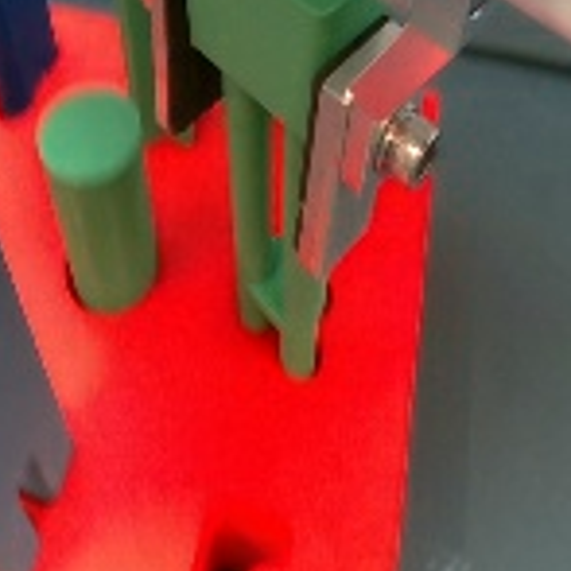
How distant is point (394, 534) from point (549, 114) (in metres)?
0.237

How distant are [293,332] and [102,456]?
6.7 centimetres

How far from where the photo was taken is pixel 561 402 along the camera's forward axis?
266 millimetres

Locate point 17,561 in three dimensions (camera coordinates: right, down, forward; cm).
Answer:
(-7.4, 5.8, 16.1)

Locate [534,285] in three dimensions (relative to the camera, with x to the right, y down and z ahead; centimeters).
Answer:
(11.4, 0.0, 29.4)

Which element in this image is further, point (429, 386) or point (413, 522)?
point (429, 386)

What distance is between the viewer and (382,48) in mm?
120

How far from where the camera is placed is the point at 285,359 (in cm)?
20.1

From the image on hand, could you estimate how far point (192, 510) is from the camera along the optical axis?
18.2cm

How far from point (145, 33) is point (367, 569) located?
0.520ft

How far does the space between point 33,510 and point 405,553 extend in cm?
13.5

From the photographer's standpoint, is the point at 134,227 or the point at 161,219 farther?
the point at 161,219

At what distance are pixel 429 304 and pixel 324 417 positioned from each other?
104 millimetres

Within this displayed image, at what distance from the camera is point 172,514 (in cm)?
18.1

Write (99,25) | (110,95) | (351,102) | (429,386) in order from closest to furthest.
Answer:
(351,102)
(110,95)
(429,386)
(99,25)

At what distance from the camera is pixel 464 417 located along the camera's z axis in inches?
10.23

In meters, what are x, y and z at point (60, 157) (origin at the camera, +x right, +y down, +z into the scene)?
(-0.068, -0.029, 0.178)

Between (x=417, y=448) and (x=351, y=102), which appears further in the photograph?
(x=417, y=448)

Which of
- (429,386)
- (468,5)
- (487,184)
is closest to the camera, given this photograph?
(468,5)

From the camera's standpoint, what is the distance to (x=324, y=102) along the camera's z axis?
121mm

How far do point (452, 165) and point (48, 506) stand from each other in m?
0.239

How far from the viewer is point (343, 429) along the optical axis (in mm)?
198

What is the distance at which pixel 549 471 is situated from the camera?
0.251m
